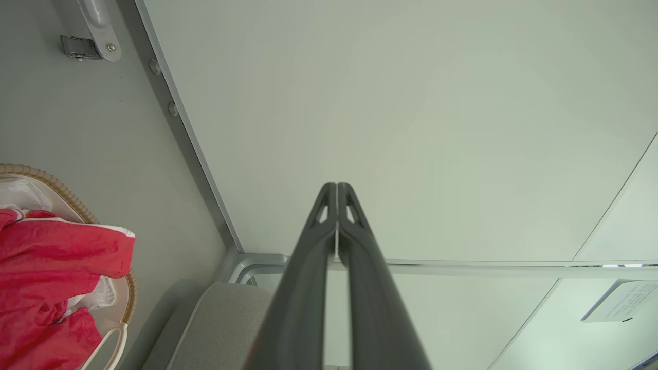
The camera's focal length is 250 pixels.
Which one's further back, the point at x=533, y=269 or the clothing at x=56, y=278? The point at x=533, y=269.
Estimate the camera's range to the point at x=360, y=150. 64.2 cm.
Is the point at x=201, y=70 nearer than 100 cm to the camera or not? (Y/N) Y.
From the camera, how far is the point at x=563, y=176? 61.6 cm.
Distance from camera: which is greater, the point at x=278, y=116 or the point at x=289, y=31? The point at x=278, y=116.
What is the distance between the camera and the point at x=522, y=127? 55.6 cm.
